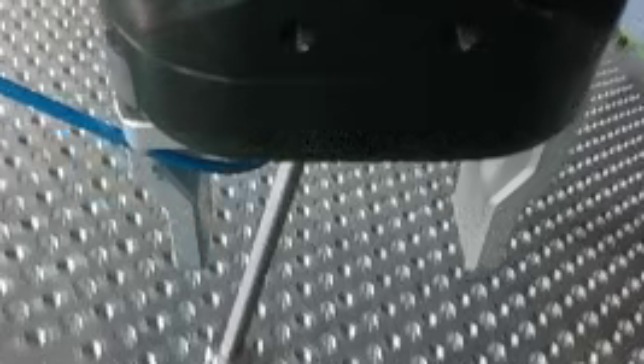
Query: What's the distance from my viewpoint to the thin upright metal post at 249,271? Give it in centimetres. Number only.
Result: 25
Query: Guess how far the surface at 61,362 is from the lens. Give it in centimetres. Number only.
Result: 25
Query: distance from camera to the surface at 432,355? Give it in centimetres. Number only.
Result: 32
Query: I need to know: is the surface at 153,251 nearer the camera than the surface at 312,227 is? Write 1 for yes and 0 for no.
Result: 1
